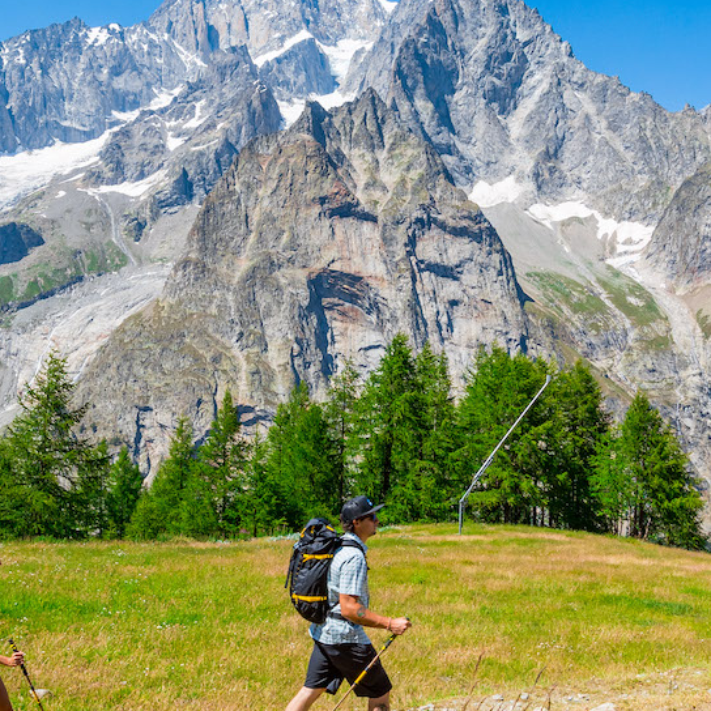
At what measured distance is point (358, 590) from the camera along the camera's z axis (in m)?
7.89

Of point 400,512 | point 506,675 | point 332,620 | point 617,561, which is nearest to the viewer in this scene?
point 332,620

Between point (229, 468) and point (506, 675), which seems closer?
point (506, 675)

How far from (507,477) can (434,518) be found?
19.1 ft

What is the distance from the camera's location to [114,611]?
17.0m

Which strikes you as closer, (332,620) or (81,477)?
(332,620)

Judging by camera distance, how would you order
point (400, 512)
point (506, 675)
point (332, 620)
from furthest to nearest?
point (400, 512)
point (506, 675)
point (332, 620)

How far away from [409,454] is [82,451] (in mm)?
23474

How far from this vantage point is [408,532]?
39819mm

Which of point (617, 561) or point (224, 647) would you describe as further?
point (617, 561)

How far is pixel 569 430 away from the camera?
56188mm

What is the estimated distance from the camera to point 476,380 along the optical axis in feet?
183

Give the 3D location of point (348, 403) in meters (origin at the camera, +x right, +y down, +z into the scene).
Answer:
(-0.76, 4.05, 55.79)

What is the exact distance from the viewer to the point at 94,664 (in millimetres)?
12986

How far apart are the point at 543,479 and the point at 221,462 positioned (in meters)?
26.0

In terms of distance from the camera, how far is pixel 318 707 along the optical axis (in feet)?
37.5

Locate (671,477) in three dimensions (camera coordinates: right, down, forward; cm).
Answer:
(2402, 984, 5736)

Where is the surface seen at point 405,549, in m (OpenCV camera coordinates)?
(2.15, 8.84, 31.54)

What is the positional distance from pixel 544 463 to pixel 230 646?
4185 cm

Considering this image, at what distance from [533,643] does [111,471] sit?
54.0 meters

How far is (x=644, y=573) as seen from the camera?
1054 inches

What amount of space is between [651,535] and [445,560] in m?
39.2

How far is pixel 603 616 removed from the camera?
1889cm
